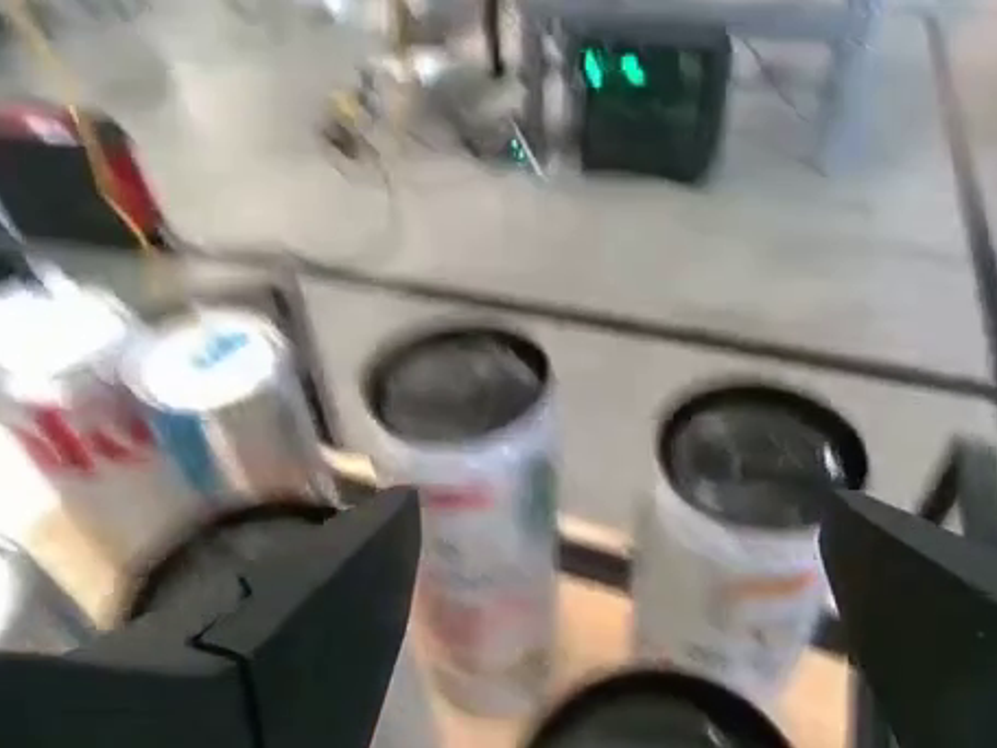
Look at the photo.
gap between jaw tips and the pale cans at column 471, row 493? In meters, please. Reply in plain English.
Answer:
0.093m in a straight line.
